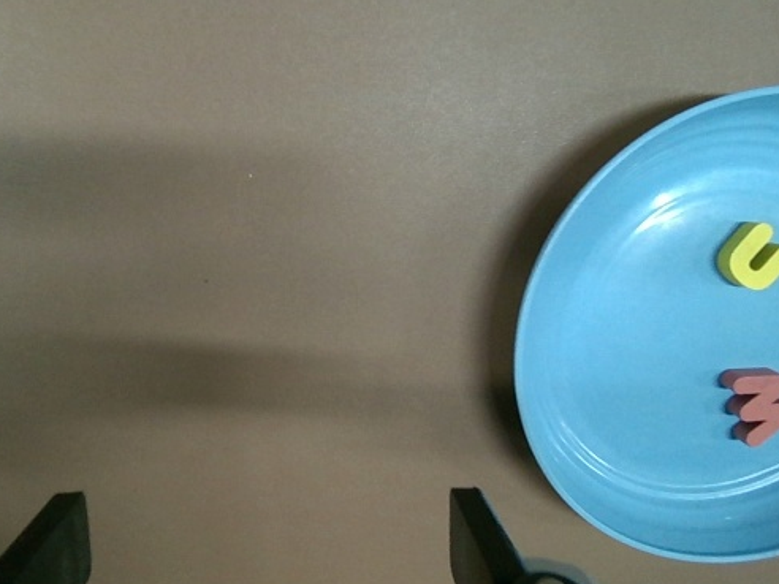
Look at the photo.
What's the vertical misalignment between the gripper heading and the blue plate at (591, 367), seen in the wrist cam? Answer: up: 0.9 cm
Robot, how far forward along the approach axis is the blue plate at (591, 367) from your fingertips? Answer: 9.7 cm
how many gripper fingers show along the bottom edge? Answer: two
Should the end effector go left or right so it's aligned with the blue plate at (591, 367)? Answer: right
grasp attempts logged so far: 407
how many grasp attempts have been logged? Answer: 407 grasp attempts
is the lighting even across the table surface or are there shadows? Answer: uneven, soft dark shadows
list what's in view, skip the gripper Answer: blue plate, yellow letter piece, reddish letter piece, brown tabletop
